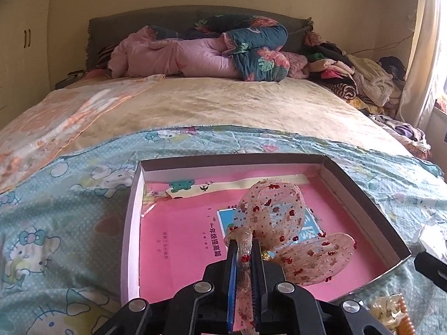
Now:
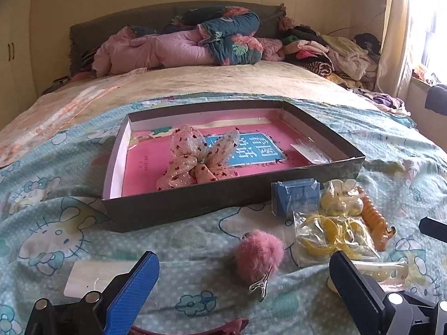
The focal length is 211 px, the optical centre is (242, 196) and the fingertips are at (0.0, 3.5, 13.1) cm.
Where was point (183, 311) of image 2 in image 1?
out of view
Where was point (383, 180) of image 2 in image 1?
[418, 272]
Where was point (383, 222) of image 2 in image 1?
out of view
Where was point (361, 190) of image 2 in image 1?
[402, 303]
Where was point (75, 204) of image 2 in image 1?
[83, 301]
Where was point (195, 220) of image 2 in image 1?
out of view
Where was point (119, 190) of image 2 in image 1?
[136, 286]
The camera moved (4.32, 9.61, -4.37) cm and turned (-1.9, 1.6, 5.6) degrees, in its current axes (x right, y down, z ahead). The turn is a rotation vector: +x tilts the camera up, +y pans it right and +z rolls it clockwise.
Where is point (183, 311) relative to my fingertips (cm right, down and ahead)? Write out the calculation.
Match in image 1: out of view, so can't triangulate
Estimated depth ~ 12.8 cm
Right of the camera ~ -4.2 cm
Down from the camera ~ 8.1 cm
Offset = (right, down, depth) - fingertips = (-4.2, 8.1, 12.8) - (0.0, 3.5, 13.1) = (-4.2, 4.6, -0.3) cm
Would closing now pinch that exact spot? no
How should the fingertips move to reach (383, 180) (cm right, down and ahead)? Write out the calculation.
Match in image 1: (418, 272)
Lens distortion: too large to triangulate
Estimated depth ~ 25.7 cm
Right of the camera ~ 20.4 cm
Down from the camera ~ -2.3 cm
Offset = (right, down, depth) - fingertips = (20.4, -2.3, 25.7) - (0.0, 3.5, 13.1) = (20.4, -5.8, 12.6) cm
Would closing now pinch that exact spot? no
